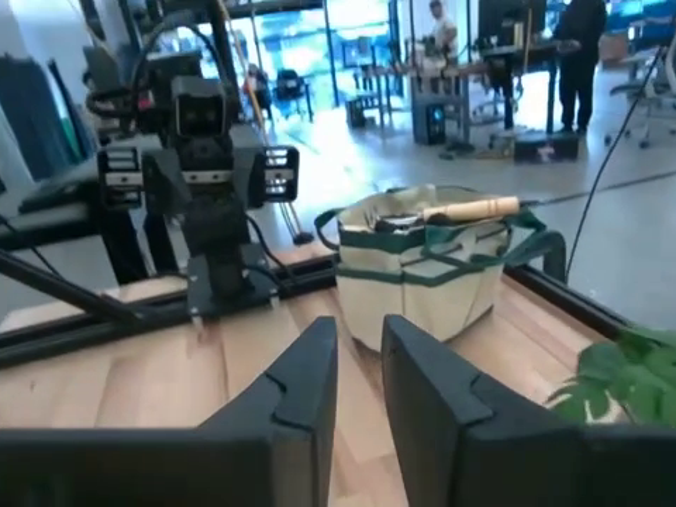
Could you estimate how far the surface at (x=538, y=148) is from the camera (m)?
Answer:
4.28
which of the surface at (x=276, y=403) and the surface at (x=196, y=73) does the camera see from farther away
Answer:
surface at (x=196, y=73)
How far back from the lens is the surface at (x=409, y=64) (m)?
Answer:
5.14
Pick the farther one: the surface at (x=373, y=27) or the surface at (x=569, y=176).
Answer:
surface at (x=373, y=27)
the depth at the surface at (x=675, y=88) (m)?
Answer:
4.12
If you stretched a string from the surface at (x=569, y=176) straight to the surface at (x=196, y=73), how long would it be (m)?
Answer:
3.90
